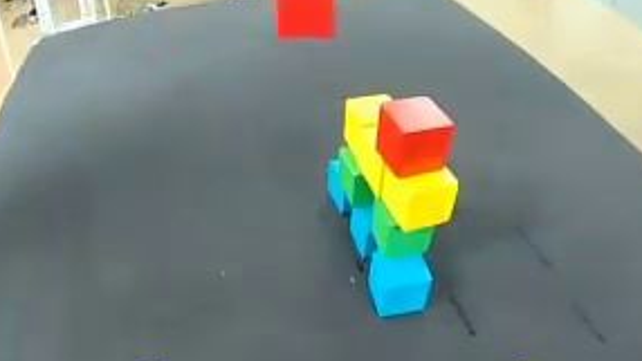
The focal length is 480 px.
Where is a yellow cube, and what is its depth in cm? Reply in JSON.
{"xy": [418, 202], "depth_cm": 25.0}
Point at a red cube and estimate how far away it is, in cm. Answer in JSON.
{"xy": [414, 131], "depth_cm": 23.1}
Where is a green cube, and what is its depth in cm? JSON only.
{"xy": [393, 243], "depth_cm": 27.6}
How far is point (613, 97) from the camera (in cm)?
216.6
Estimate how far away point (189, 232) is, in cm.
33.2
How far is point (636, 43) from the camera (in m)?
2.836
